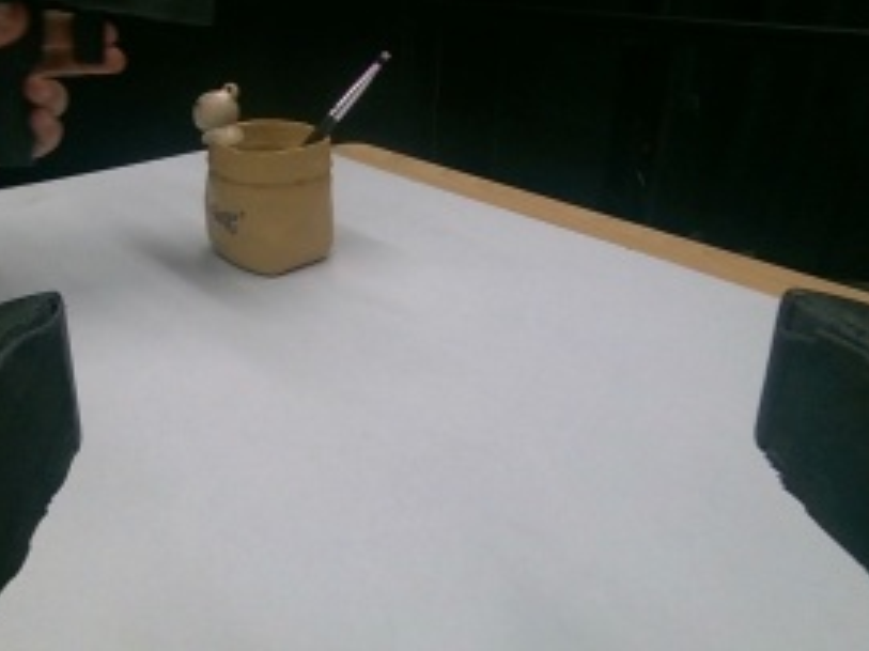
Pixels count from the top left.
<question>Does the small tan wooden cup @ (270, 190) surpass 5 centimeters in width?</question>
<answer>Yes.</answer>
